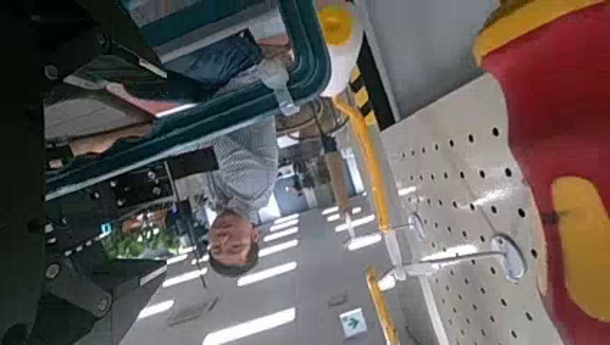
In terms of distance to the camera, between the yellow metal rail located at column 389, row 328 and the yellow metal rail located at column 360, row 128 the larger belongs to the yellow metal rail located at column 389, row 328.
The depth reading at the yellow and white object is 19.3 cm.
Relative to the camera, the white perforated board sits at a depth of 27.9 cm.
